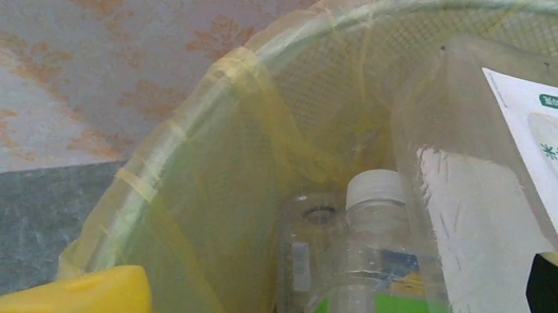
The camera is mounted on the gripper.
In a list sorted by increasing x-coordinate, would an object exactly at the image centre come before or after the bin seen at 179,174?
after
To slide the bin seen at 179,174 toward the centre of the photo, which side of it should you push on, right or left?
left
